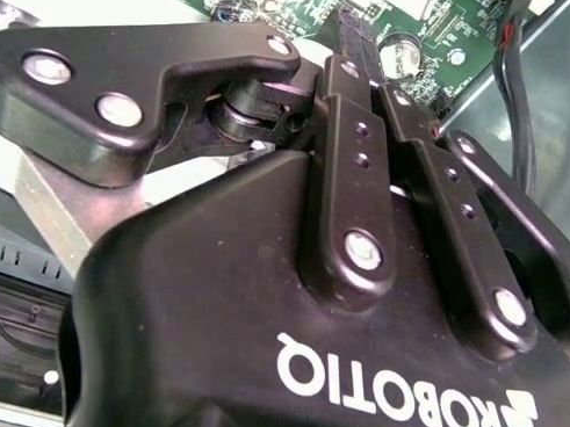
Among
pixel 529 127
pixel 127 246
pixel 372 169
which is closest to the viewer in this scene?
pixel 127 246

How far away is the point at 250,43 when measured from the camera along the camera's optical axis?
0.332ft

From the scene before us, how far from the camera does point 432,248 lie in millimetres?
80

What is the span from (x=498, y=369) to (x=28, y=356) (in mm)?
210

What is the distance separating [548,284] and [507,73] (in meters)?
0.105

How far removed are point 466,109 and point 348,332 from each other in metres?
0.193

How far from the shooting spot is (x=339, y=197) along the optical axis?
0.230ft

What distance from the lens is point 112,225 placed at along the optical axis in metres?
0.068

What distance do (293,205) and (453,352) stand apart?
0.104 ft

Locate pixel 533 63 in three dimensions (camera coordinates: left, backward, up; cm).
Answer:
(-10.7, -19.3, 6.5)

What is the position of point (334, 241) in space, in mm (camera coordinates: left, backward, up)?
(-7, -62, -4)

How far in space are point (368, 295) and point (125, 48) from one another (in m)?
0.059

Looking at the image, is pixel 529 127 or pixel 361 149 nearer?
pixel 361 149

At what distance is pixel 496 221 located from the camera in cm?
10.2

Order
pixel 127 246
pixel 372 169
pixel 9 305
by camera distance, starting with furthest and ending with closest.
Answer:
1. pixel 9 305
2. pixel 372 169
3. pixel 127 246

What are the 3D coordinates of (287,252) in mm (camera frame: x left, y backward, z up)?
(0, -66, -5)

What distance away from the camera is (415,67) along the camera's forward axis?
8.42 inches

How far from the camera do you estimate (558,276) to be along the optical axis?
8.8 cm

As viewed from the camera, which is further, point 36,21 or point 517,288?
point 36,21

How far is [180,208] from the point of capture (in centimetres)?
6.4

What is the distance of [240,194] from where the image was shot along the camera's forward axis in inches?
2.76

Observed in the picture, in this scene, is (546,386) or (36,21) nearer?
(546,386)
